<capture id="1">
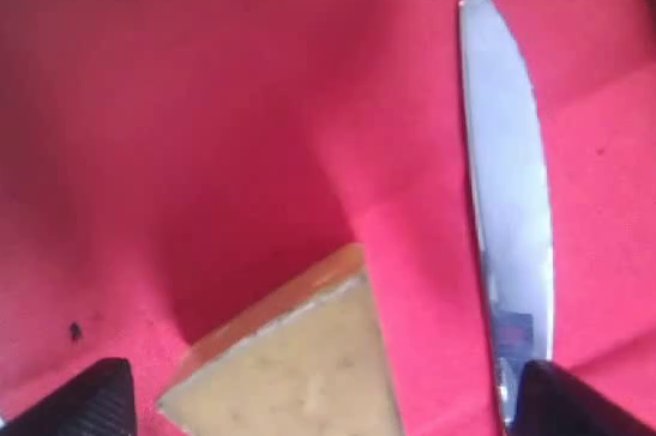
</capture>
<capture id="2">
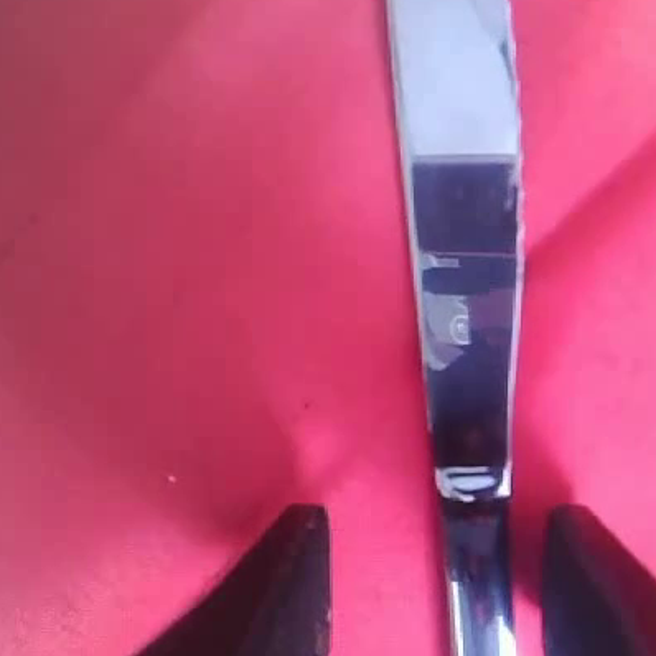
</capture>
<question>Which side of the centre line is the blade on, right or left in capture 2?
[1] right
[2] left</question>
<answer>1</answer>
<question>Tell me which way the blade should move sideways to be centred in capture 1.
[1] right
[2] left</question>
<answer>2</answer>
